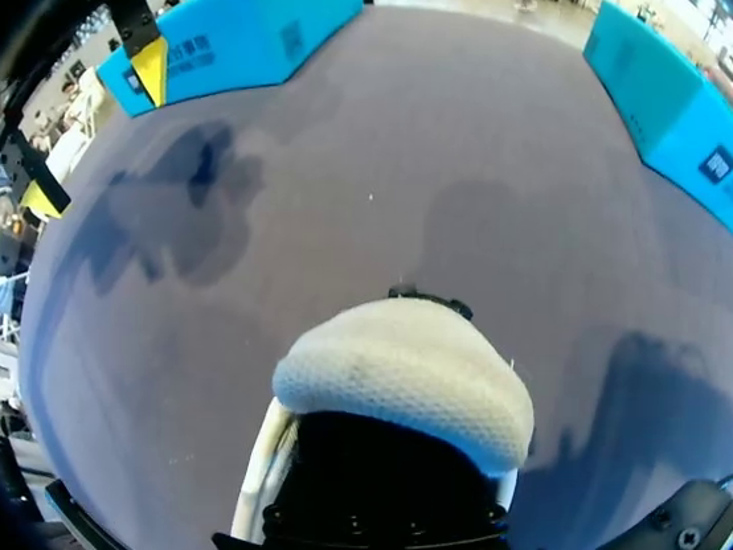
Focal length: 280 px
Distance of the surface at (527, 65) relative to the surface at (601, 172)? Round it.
0.18 metres

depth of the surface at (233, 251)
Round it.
0.18 metres

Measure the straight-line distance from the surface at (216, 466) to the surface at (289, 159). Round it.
0.23 metres

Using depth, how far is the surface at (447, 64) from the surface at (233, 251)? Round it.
0.29 metres

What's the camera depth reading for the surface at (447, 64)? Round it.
0.23 metres

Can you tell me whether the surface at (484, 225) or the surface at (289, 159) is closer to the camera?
the surface at (484, 225)

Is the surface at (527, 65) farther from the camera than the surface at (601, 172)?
yes

